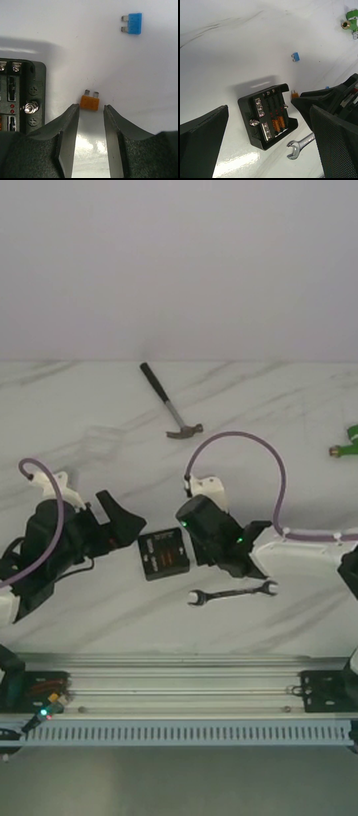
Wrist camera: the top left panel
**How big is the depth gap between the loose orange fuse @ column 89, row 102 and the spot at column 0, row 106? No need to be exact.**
2 centimeters

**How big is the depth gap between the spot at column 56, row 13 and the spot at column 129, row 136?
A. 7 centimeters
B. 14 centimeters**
A. 7 centimeters

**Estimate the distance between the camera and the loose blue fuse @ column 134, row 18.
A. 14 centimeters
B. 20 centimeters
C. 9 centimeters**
A. 14 centimeters

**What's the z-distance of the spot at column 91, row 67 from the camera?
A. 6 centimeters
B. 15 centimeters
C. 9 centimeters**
B. 15 centimeters

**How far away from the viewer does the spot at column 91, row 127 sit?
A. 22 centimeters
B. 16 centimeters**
B. 16 centimeters

